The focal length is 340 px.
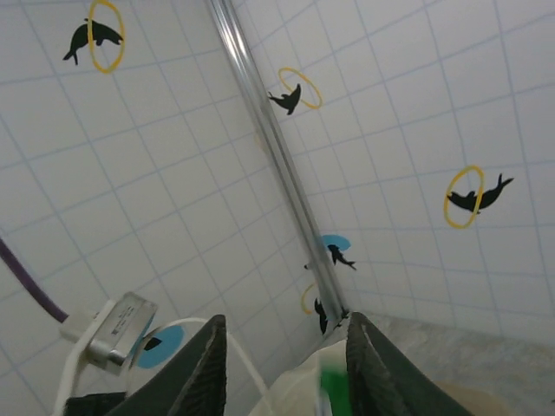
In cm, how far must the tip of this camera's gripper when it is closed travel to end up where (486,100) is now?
47.0

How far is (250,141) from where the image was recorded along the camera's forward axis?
2.250ft

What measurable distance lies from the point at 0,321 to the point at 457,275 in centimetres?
66.8

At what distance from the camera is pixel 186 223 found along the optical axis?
0.586m

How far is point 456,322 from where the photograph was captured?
616 mm

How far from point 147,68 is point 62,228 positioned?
286 millimetres

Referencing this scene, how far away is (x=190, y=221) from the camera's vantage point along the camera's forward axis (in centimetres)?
59.0

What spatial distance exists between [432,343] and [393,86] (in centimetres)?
43.7

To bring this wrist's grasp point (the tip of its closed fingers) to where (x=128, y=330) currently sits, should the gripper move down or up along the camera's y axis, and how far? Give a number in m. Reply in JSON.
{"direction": "down", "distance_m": 0.043}

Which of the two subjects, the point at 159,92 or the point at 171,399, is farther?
the point at 159,92

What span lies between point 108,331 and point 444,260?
53.8cm

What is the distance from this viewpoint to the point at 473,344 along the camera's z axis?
0.550 m

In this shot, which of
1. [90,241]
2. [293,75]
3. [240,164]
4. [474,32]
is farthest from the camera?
[240,164]

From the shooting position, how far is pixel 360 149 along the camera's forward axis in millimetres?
597

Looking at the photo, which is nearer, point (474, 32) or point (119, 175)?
point (474, 32)

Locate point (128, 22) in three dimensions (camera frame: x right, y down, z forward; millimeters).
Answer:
(-244, -299, 540)

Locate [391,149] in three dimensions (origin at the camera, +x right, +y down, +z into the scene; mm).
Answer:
(182, -97, 558)

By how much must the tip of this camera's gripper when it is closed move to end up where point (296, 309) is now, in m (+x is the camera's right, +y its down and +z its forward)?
(0.031, 0.187, 0.646)

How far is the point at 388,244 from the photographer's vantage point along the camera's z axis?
648 millimetres

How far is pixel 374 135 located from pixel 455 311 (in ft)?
1.148

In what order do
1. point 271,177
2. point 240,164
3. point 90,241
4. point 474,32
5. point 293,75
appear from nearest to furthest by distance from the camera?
point 474,32
point 90,241
point 293,75
point 240,164
point 271,177

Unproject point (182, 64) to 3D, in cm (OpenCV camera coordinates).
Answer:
(-17.4, -25.5, 59.8)

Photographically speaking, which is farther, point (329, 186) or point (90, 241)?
point (329, 186)

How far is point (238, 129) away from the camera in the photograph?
26.30 inches

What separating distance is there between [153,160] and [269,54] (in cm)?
29.4

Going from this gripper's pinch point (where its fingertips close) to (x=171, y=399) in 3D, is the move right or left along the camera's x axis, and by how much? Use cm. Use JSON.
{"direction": "left", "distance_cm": 2.0}

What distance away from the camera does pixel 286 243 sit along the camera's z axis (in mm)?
734
